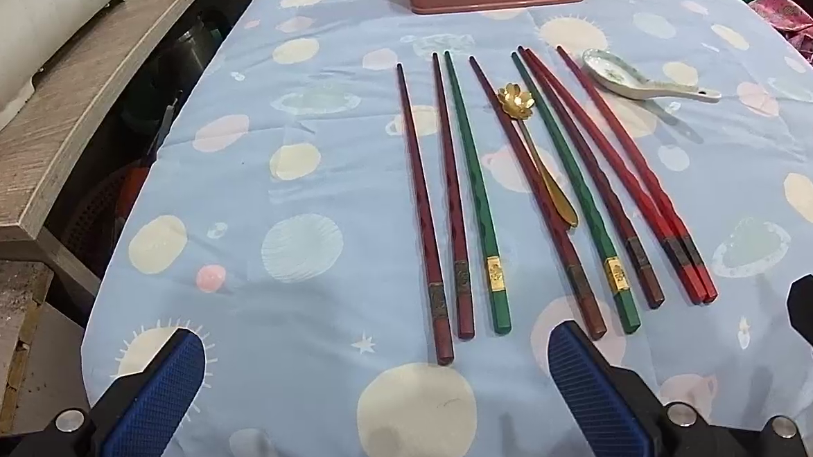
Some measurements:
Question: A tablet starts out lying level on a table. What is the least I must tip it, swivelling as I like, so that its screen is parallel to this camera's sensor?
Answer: 36 degrees

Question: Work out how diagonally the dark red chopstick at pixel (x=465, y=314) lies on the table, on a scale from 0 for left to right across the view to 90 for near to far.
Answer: 89 degrees

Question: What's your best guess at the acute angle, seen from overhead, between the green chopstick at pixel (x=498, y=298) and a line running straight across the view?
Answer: 88 degrees

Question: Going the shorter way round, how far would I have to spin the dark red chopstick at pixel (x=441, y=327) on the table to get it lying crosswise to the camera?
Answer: 84 degrees

